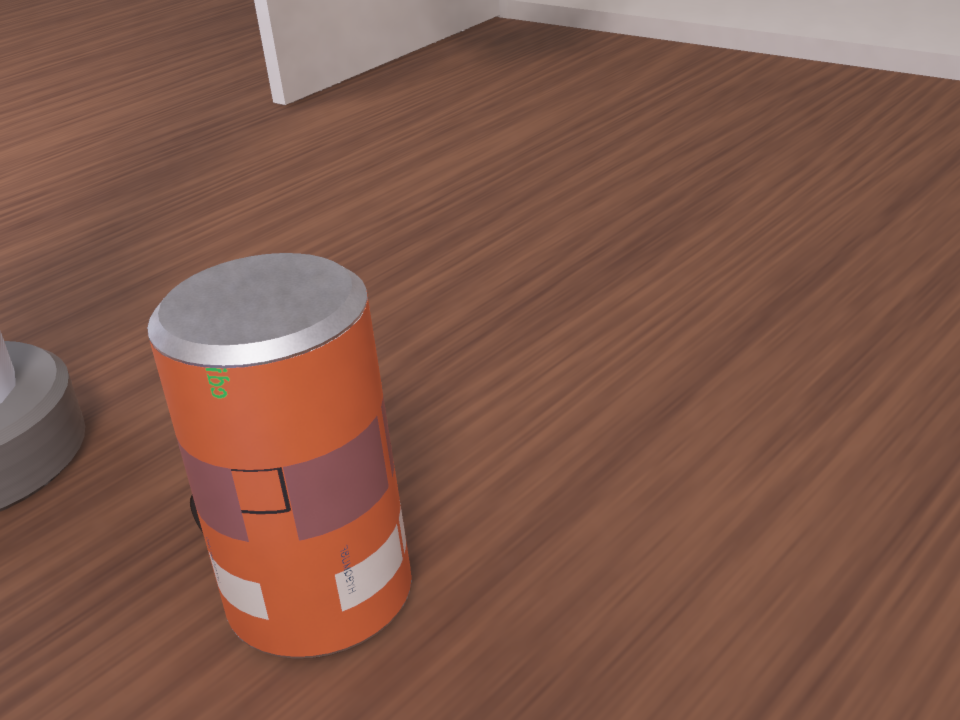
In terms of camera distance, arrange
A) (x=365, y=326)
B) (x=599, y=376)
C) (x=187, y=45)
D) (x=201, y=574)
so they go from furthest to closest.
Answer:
(x=187, y=45) → (x=599, y=376) → (x=201, y=574) → (x=365, y=326)

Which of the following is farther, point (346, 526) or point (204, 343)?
point (346, 526)

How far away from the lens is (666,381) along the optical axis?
0.499 meters

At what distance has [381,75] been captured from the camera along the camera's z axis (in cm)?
93.3

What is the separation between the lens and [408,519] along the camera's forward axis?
432 millimetres

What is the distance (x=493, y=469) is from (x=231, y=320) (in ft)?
0.532

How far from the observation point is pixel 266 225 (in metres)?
0.686

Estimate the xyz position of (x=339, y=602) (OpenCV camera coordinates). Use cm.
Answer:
(-4.5, 7.8, 35.9)

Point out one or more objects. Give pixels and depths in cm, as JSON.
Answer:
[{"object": "can", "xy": [286, 449], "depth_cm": 32.5}]

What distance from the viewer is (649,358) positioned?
0.516m

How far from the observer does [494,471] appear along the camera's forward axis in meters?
0.453

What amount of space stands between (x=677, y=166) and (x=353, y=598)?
0.435m

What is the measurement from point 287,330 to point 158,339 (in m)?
0.039

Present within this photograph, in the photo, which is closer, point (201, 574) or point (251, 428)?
point (251, 428)

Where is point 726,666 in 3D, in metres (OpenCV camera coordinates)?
(0.078, 0.097, 0.355)

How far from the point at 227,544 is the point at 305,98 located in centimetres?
61.3

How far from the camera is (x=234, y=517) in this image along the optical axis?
341 millimetres

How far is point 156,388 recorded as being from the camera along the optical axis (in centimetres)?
53.2
